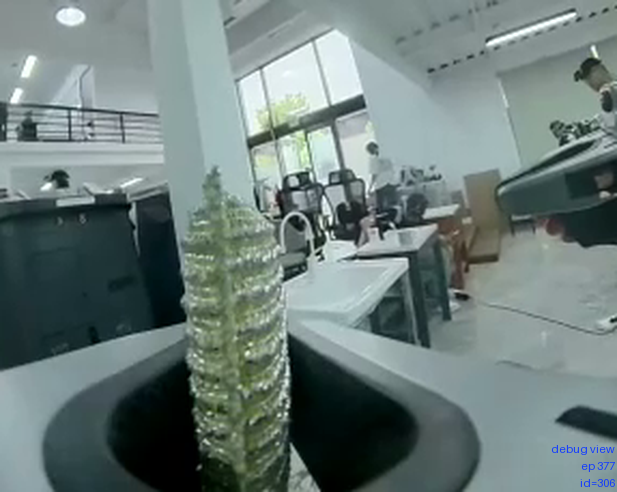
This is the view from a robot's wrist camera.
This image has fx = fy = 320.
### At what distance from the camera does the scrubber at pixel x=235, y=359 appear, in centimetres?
8

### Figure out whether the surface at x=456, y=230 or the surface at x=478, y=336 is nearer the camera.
surface at x=478, y=336

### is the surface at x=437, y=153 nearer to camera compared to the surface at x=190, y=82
No

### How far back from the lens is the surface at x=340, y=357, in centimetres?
9

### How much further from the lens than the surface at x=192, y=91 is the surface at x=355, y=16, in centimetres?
172

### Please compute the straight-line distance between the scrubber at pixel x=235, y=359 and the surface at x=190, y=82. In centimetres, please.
113

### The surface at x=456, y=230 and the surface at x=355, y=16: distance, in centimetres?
233

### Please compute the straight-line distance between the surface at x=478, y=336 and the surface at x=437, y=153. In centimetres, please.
391

